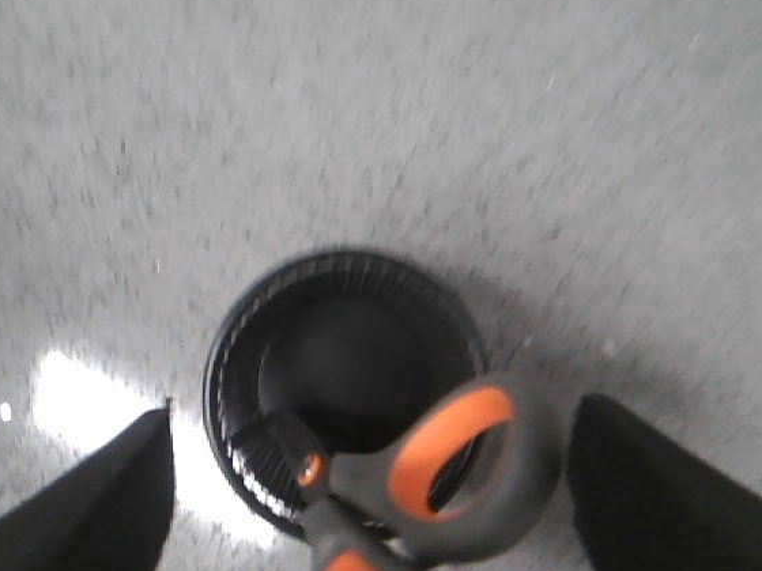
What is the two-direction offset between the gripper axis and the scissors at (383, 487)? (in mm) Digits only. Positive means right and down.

1, 20

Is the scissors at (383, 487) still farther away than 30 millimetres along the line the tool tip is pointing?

No

